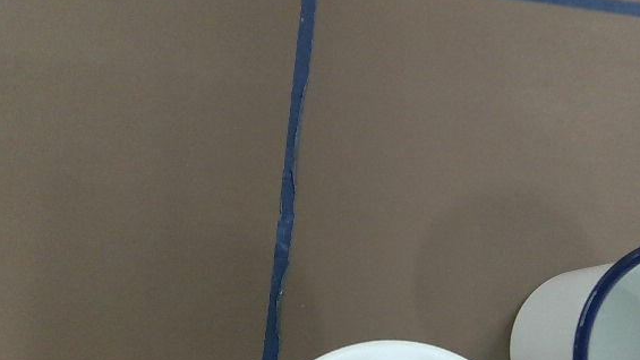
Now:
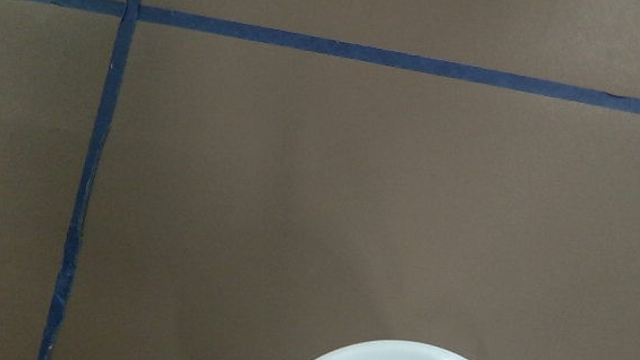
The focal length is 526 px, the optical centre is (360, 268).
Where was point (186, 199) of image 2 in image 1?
[390, 142]
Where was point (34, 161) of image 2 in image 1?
[240, 116]
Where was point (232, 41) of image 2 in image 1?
out of view
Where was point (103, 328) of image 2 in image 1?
[329, 270]
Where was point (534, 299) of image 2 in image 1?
out of view
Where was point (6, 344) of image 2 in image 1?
[236, 295]
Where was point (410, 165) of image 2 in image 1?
[591, 95]
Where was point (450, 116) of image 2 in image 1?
[619, 47]
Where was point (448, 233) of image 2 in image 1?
[632, 154]
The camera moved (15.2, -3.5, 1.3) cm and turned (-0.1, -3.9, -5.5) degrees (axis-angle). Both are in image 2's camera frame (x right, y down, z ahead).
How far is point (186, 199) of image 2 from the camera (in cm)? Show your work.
Match in image 1: (390, 142)
Lens distortion: small
Corrected for the turn = (390, 142) rotated by (0.1, 3.9, 5.5) degrees = (438, 145)
Shift in x = 438 - 186 = 252 px
Pixels from centre = 438 - 360 = 78 px
Depth = (focal length * move right - pixels from centre * move ahead) / shift = (526 * 15.2 - 78 * 1.3) / 252 = (7995.2 - 101.4) / 252 = 7893.8 / 252 = 31.3 cm
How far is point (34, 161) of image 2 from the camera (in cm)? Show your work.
Match in image 1: (240, 116)
Lens distortion: small
Corrected for the turn = (240, 116) rotated by (0.1, 3.9, 5.5) degrees = (292, 108)
Shift in x = 292 - 34 = 258 px
Pixels from centre = 292 - 360 = -68 px
Depth = (focal length * move right - pixels from centre * move ahead) / shift = (526 * 15.2 - (-68) * 1.3) / 258 = (7995.2 - (-88.4)) / 258 = 8083.6 / 258 = 31.3 cm
